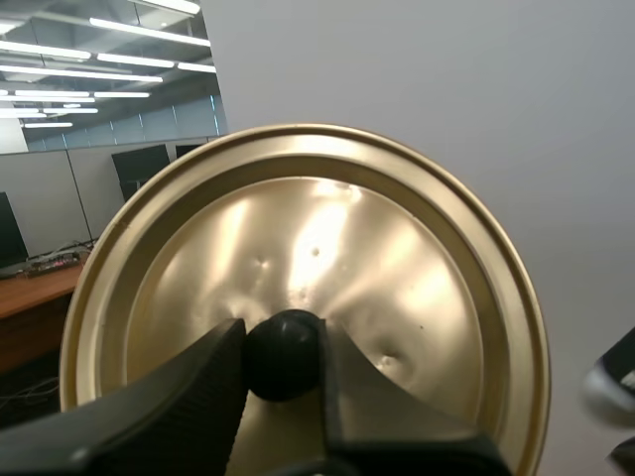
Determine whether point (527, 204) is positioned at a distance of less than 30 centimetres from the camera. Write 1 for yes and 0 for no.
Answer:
0
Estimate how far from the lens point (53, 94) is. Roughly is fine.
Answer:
391 centimetres
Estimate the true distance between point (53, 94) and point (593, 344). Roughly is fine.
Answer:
491 centimetres
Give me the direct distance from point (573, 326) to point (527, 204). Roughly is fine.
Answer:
15 centimetres
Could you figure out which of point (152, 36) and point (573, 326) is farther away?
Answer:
point (152, 36)
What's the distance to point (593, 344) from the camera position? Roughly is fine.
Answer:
43 centimetres
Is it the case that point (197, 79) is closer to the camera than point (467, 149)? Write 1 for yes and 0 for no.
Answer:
0
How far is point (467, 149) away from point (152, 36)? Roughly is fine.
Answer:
457 centimetres
